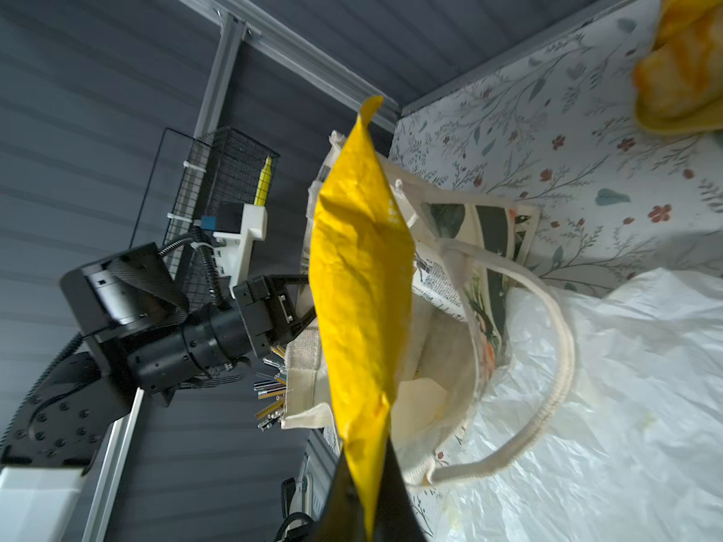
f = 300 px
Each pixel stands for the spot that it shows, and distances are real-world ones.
A straight line from pixel (411,105) to pixel (192,144) would be 47.1 centimeters long.
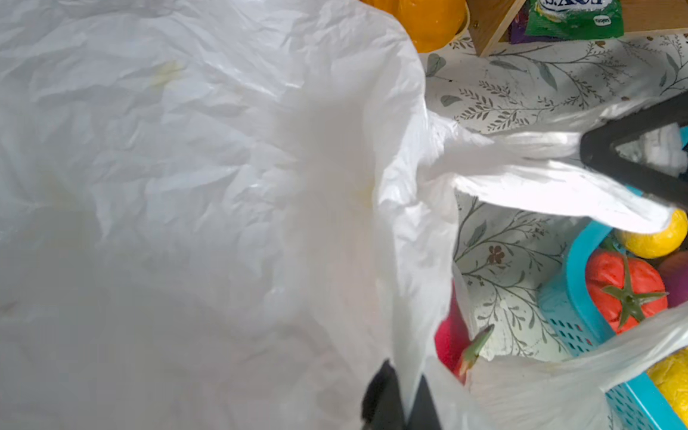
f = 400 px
A straight line from pixel (527,249) to pixel (588,155) would be 18.0 centimeters long.
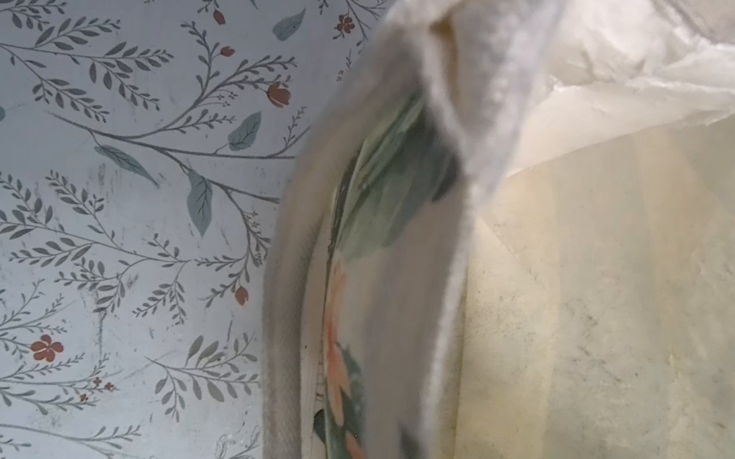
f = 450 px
A straight line from pixel (100,71) to pixel (153,126) would be 4.5 centimeters long.
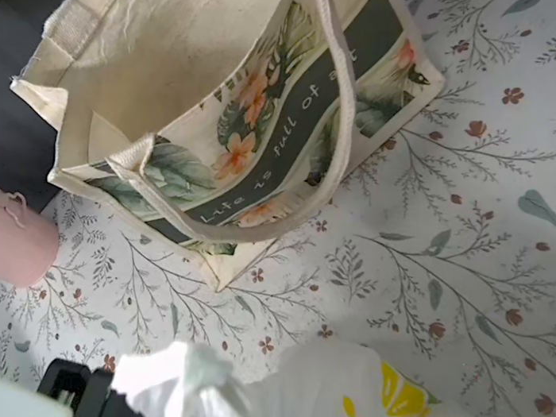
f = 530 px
A straight line from pixel (328,1) to pixel (455,26) would be 26.1 centimeters long.
